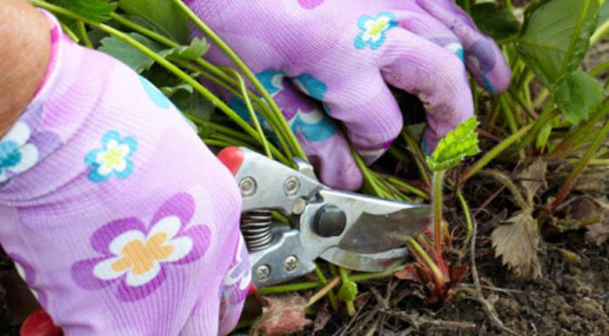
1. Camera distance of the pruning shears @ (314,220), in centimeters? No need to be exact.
Roughly 70 cm.
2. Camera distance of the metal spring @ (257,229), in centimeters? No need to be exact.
Roughly 68 cm.
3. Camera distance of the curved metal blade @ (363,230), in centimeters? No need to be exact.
Roughly 72 cm.
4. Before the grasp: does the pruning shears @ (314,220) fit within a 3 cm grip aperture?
No
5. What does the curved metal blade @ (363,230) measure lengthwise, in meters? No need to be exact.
Maybe 0.07 m.
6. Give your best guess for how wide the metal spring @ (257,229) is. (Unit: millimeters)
It measures about 14 mm.
